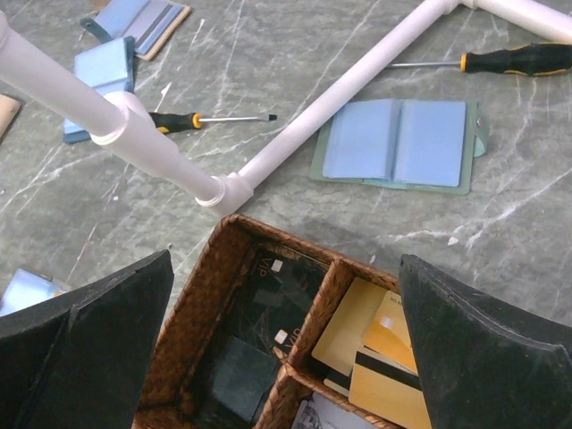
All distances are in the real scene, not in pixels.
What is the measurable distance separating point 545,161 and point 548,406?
0.36 m

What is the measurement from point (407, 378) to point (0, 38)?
1.099ft

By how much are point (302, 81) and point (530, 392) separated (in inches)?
17.67

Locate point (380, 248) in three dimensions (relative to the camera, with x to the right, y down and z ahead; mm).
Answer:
(91, 32, 371)

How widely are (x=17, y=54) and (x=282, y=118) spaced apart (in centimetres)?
29.5

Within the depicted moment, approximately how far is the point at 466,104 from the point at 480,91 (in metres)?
0.02

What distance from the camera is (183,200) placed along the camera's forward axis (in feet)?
1.51

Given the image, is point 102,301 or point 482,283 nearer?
point 102,301

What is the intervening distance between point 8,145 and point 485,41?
67.2 centimetres

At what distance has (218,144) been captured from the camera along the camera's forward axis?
475mm

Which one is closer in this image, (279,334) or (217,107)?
(279,334)

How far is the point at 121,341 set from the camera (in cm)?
10.8

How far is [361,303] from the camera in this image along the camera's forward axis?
0.34 metres

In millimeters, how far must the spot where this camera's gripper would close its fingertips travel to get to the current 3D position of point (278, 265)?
243

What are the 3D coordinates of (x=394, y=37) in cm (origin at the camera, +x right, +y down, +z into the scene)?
(12.0, -19.5, 42.0)

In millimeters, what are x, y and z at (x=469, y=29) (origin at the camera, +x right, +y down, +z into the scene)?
(205, -207, 422)

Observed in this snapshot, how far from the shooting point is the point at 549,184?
1.127ft

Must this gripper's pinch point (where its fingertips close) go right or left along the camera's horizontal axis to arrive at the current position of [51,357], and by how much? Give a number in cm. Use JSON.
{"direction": "left", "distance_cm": 4.6}

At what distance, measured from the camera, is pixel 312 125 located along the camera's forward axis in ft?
1.37

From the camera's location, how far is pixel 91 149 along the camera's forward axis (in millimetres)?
539

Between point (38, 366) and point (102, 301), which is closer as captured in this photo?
point (38, 366)

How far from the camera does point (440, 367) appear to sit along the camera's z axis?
0.341ft

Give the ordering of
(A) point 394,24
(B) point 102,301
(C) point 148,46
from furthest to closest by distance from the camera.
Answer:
(C) point 148,46 > (A) point 394,24 > (B) point 102,301

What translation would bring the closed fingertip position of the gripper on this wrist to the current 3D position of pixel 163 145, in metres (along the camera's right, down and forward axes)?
(-0.094, -0.072, 0.153)

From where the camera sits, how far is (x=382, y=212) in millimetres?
382

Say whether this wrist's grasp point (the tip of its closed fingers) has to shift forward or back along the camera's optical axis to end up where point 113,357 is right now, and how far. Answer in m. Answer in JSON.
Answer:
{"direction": "back", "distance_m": 0.046}

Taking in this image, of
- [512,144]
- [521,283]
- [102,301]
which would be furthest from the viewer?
[512,144]
